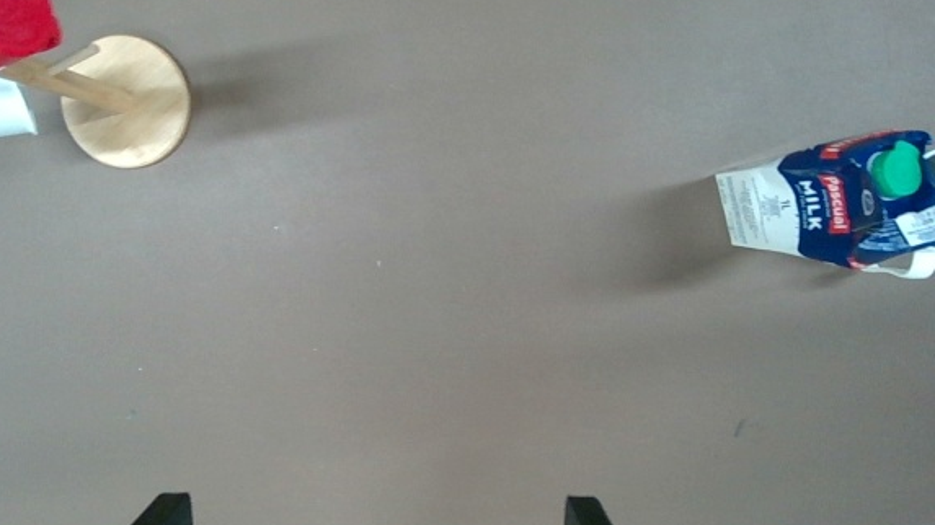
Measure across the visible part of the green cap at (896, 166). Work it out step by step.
Physical size ≈ 3.3 cm
Opposite edges: (890, 150), (908, 195)
Apparent size = √((908 − 890)² + (195 − 150)²) = 48 px
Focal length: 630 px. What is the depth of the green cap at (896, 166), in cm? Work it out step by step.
Distance = focal length × physical size / apparent size = 630 × 3.3 / 48 = 43.3 cm
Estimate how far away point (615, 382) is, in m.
0.631
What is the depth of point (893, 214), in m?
0.421
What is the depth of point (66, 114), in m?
0.610
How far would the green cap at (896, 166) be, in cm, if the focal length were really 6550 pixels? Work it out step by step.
Distance = focal length × physical size / apparent size = 6550 × 3.3 / 48 = 450.3 cm
